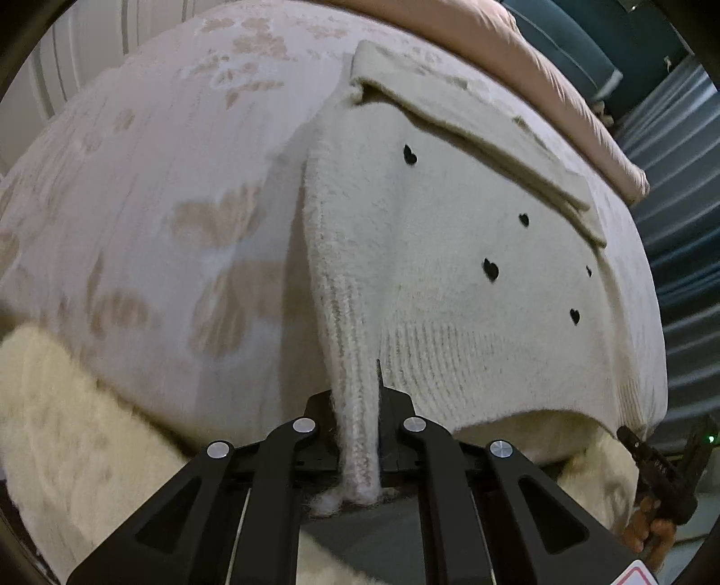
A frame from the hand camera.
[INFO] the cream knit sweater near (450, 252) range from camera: 20 centimeters.
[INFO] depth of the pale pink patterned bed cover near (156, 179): 16 centimeters.
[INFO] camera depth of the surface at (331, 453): 7 centimeters.
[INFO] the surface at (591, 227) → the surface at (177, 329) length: 55 centimeters.
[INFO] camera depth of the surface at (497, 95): 48 centimeters.
